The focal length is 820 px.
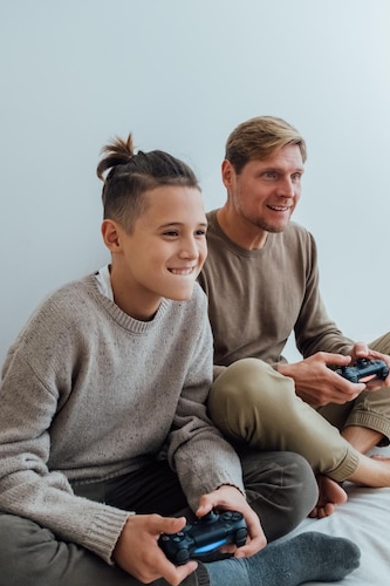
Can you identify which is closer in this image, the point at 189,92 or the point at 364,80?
the point at 189,92

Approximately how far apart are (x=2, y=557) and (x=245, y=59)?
4.10ft

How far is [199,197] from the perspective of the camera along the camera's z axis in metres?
1.18

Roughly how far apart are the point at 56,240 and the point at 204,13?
0.59m

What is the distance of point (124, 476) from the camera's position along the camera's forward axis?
4.04ft

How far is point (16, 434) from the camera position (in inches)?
41.9

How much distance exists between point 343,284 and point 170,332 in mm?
976

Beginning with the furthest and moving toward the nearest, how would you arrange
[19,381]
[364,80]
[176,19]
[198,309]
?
1. [364,80]
2. [176,19]
3. [198,309]
4. [19,381]

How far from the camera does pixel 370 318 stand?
86.7 inches

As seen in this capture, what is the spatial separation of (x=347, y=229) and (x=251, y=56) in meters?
0.53

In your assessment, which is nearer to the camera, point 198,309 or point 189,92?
point 198,309

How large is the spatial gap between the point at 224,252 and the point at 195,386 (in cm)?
34

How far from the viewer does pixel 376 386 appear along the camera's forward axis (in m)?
1.43

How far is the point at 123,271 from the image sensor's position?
1.18 meters

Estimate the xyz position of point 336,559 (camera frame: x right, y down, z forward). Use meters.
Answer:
(0.19, 0.35, 1.10)

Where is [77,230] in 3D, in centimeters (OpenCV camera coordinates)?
(-23, -12, 160)

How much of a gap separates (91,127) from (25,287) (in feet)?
1.09

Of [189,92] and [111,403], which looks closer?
[111,403]

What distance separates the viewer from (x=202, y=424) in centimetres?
127

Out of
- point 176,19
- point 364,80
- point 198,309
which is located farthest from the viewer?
point 364,80

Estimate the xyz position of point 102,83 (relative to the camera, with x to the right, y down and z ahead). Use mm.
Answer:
(-179, -405, 1573)

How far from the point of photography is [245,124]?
5.09 ft

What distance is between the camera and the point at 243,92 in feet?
6.01
